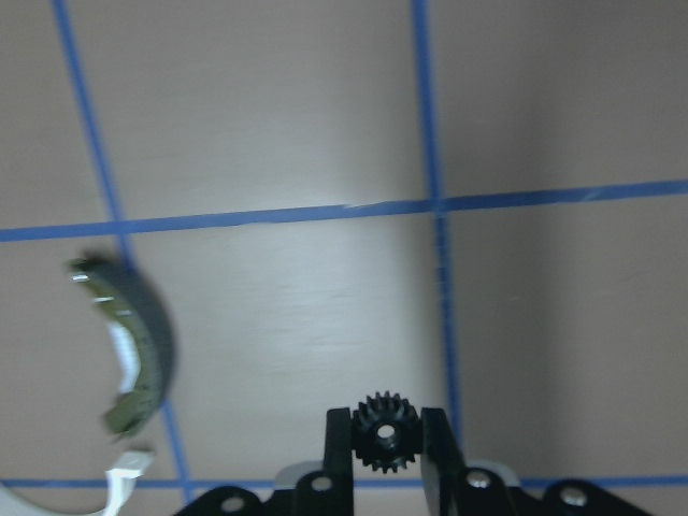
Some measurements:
Q1. What margin of depth does the point at (165, 176) have over the point at (350, 485)?
A1. 251 millimetres

Q2. how about the point at (204, 230), is it farther than 910 millimetres from the camera
True or false?
A2. False

Q3. distance camera the point at (185, 39)
A3. 334 millimetres

Q4. What's the length of the vector from the point at (165, 176) to the point at (350, 485)?
A4. 305 millimetres

